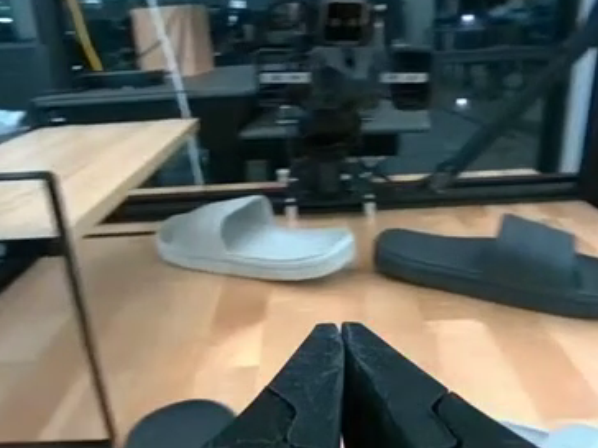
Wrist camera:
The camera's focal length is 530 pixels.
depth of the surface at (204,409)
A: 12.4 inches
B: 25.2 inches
A

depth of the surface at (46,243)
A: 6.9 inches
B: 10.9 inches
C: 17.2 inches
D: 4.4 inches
B

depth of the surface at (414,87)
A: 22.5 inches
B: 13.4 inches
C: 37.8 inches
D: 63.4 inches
A

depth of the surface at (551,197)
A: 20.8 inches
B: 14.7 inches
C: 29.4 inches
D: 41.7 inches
C

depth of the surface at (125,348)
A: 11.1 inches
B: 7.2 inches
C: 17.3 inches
C

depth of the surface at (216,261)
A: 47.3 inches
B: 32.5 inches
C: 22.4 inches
C

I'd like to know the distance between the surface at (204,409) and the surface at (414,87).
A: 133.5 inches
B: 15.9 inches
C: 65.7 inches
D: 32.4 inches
B

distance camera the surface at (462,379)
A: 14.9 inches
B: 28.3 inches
A

